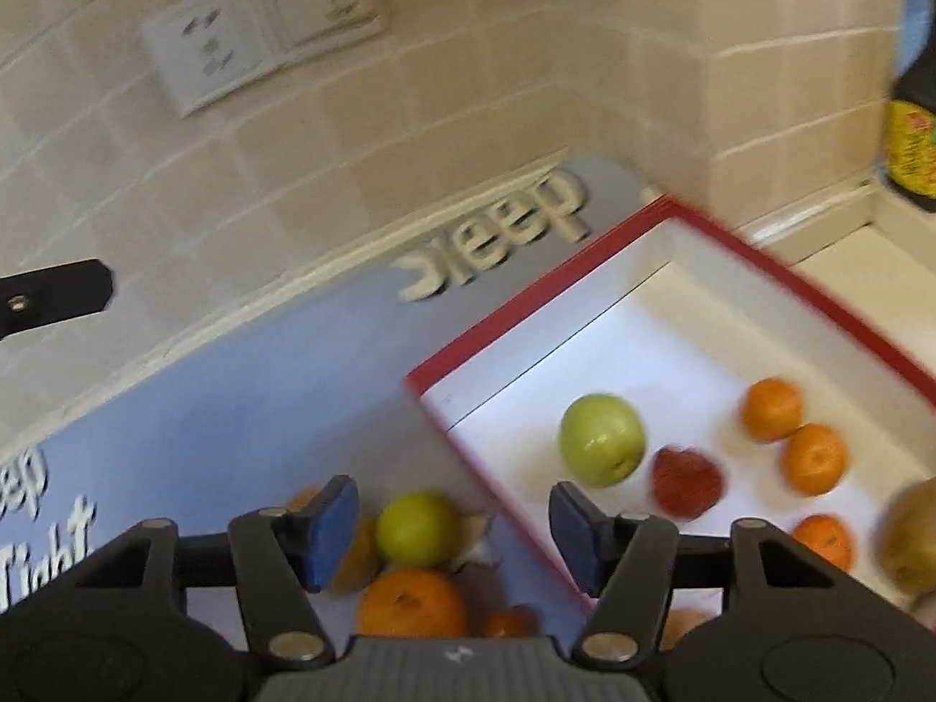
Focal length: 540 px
Operator: What is the position of the green apple expressed in the camera frame? Axes: x right, y down, z forward. Answer in m.
Robot: (0.075, 0.041, 0.268)
